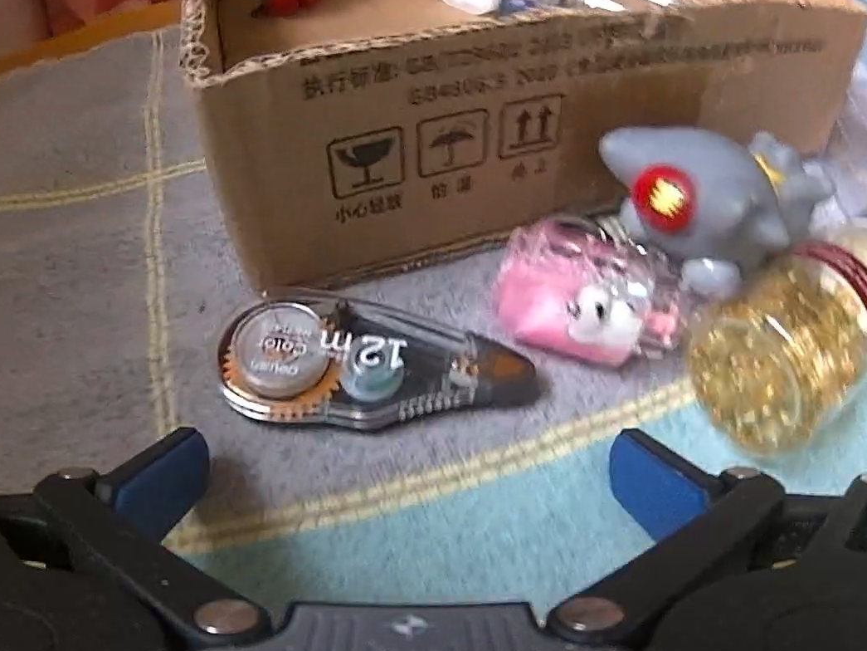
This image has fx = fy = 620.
Jaw opening for the correction tape at (579, 294) (cm)? Reply in plain English.
3.4cm or so.
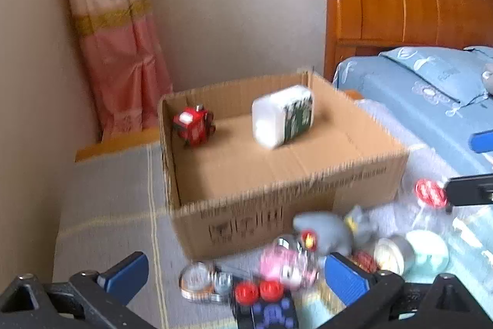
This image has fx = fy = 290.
Jaw opening for the red toy car at (193, 125) (cm)? Reply in plain English.
5.4cm or so.
